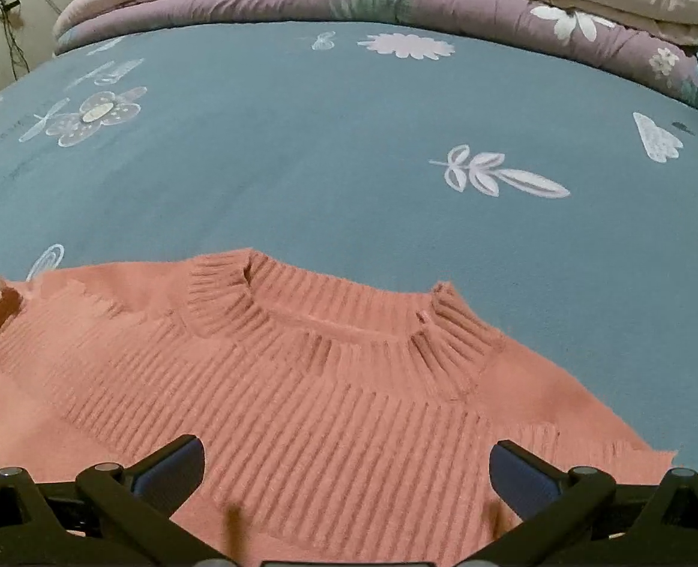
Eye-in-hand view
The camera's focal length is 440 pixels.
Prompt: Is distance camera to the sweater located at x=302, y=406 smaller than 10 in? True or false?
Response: true

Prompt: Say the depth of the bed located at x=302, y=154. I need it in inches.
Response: about 15.9 in

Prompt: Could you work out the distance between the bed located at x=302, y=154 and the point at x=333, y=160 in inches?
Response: about 1.3 in

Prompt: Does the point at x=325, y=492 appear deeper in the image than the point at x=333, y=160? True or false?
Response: false

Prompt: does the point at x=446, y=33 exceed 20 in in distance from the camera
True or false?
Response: true

